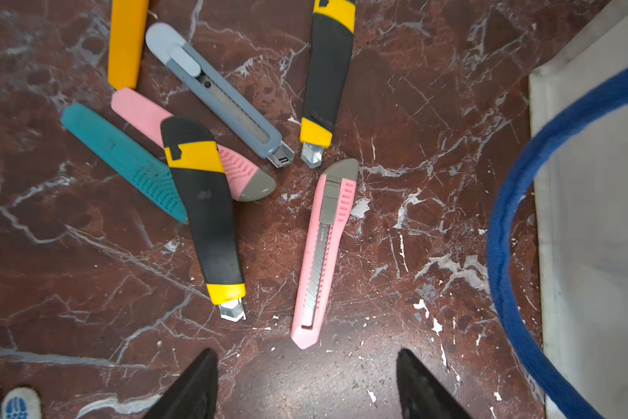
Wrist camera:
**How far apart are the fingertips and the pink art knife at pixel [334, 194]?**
5.7 in

